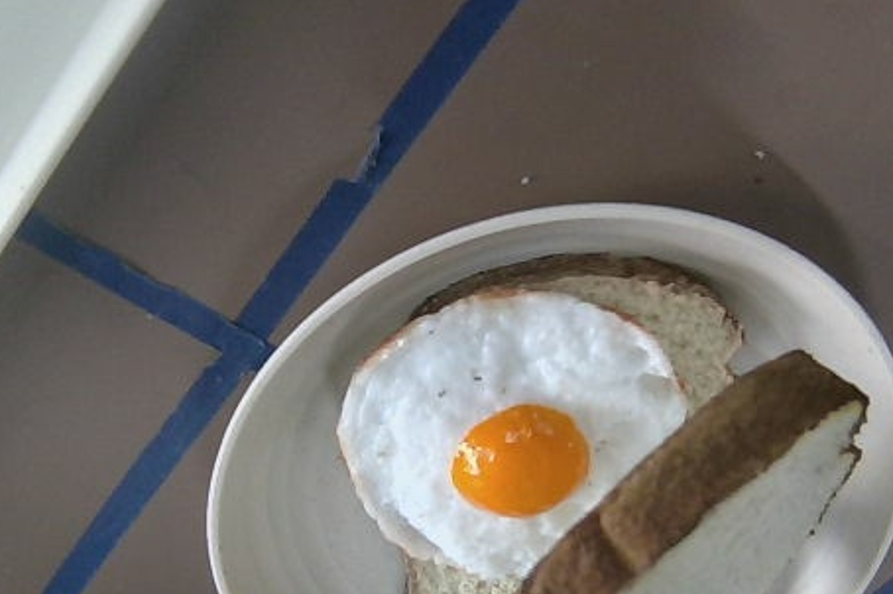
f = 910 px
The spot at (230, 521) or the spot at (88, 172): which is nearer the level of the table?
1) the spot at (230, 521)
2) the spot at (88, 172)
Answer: 2) the spot at (88, 172)
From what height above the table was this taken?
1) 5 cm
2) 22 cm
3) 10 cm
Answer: 2) 22 cm
